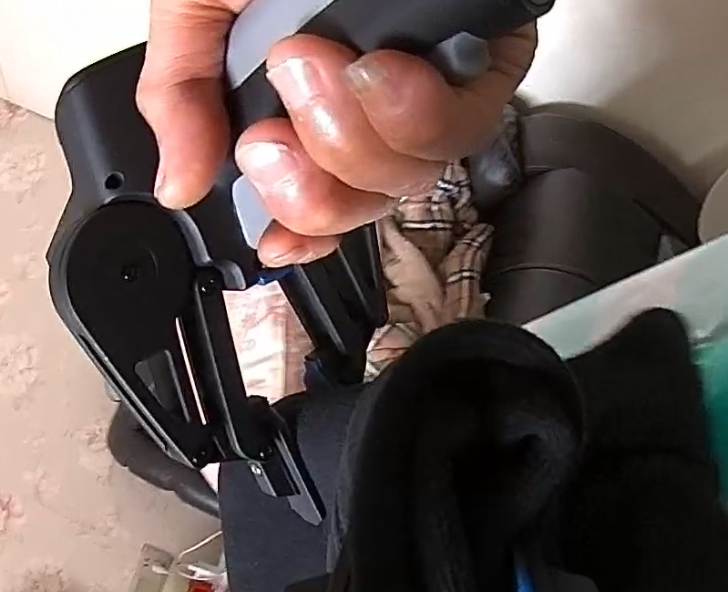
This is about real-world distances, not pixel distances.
* **point-to-point distance point (214, 347)–point (90, 485):** 1.46 m
* **point-to-point distance point (204, 524)–point (35, 426):** 0.57 m
* **point-to-point distance point (109, 243)–point (13, 67):** 1.73 m
* **measured depth of point (214, 347):** 0.18 m
* **closest between point (370, 104) and point (109, 243):** Point (370, 104)
